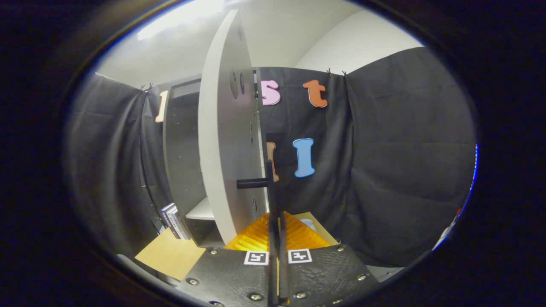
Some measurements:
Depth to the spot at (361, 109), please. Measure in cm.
Approx. 82.6 centimetres.
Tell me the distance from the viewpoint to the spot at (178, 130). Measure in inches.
Approx. 18.3 inches.
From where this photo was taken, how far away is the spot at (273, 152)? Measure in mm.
Approx. 853 millimetres.
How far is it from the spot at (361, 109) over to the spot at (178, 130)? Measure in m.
Approx. 1.124 metres.
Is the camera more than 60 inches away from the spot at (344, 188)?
No.
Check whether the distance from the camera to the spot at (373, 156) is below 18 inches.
No.
